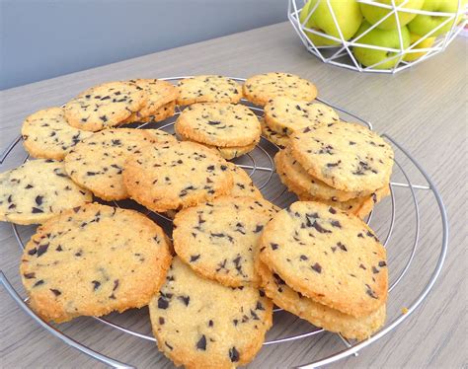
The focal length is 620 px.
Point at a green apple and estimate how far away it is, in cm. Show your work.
Position in the image: (382, 42)
Edges: (352, 52), (409, 39)
Span in the image = √((409 - 352)² + (52 - 39)²) = 58 px
Actual span ≈ 7.0 cm
Depth = focal length · actual span / span in the image = 620 · 7.0 / 58 = 74.8 cm
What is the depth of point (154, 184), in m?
0.52
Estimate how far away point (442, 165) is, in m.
0.63
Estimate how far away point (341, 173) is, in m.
0.53
